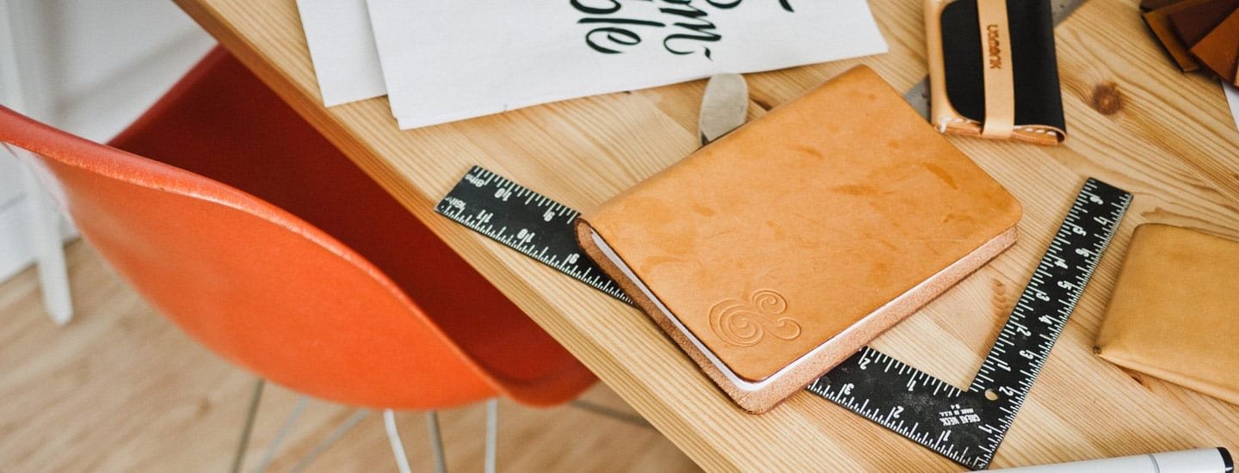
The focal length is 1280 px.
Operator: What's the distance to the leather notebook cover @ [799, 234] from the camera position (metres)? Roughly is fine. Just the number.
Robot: 0.64
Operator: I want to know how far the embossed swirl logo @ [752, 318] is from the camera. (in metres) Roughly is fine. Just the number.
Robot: 0.62
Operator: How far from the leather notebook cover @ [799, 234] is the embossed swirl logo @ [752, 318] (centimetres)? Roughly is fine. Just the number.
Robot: 6
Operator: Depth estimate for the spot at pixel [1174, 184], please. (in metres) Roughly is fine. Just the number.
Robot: 0.73
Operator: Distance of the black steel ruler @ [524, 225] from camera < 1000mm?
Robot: Yes.
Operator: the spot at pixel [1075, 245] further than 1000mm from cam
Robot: No.
